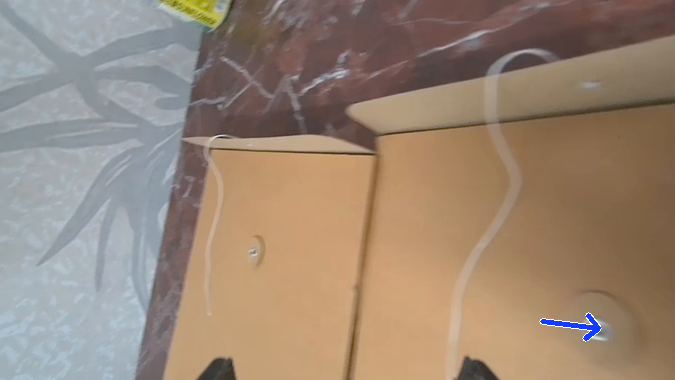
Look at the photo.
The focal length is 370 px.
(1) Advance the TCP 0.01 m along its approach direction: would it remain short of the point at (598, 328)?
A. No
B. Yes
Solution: B.
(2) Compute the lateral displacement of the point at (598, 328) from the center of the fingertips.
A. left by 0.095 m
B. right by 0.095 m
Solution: B.
